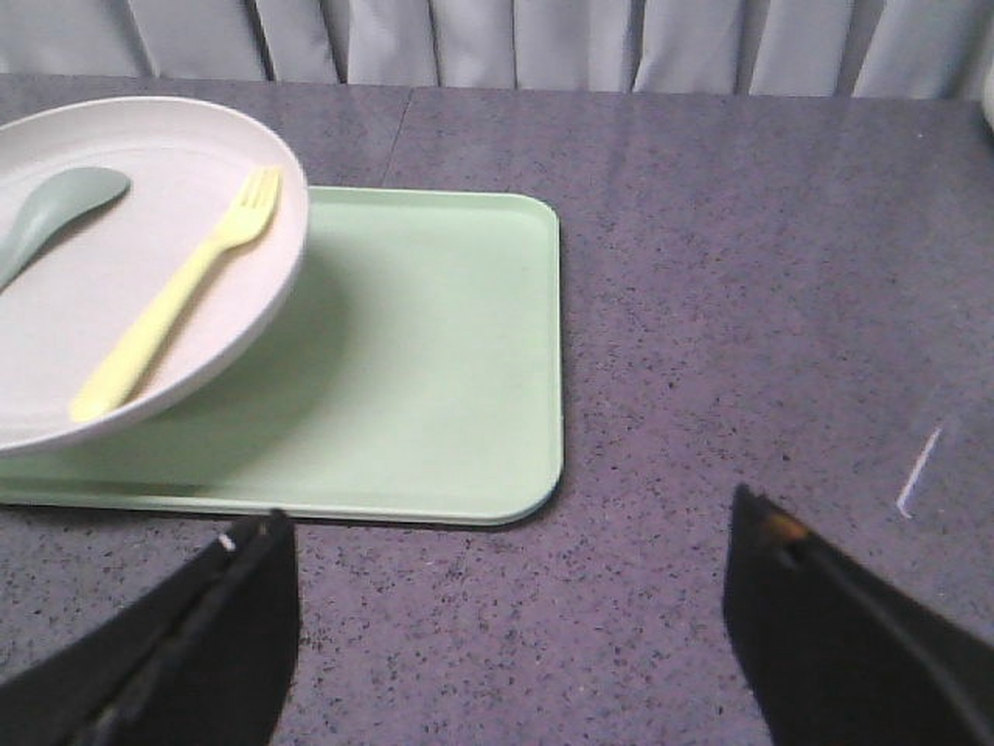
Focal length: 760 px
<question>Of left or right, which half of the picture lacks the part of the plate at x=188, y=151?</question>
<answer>right</answer>
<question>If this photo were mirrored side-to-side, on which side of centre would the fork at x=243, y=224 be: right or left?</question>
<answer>right</answer>
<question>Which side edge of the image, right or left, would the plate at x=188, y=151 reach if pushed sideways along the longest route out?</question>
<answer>right</answer>
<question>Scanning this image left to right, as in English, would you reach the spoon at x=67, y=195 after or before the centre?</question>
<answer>before</answer>
